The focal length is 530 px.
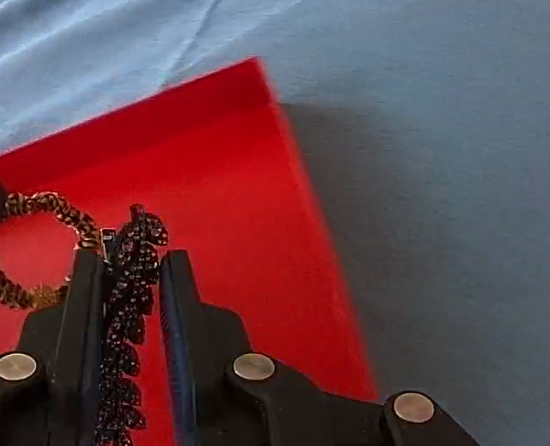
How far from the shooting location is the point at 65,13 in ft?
1.18

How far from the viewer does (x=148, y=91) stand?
30.7cm

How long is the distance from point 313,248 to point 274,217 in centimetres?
2.6

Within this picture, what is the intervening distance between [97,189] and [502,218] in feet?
0.68

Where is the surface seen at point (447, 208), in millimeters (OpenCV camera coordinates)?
(78, -4, 228)

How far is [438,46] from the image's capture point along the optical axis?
269 millimetres

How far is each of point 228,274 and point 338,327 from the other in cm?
5.6

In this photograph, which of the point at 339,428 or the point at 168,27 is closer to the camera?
the point at 339,428

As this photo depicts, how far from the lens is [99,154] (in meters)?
0.28

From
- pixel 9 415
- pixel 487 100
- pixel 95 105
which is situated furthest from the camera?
pixel 95 105

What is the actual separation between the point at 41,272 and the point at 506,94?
25.6cm

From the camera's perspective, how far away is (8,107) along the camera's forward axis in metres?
0.32

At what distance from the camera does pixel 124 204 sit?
265 mm

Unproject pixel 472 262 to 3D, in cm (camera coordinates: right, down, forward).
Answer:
(8.6, 1.9, 21.4)

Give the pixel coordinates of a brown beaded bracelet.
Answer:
(19,249)

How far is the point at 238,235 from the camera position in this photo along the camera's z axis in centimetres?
24.4

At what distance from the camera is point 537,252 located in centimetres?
20.7

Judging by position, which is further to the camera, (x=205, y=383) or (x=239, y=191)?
(x=239, y=191)

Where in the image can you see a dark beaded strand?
[130,326]
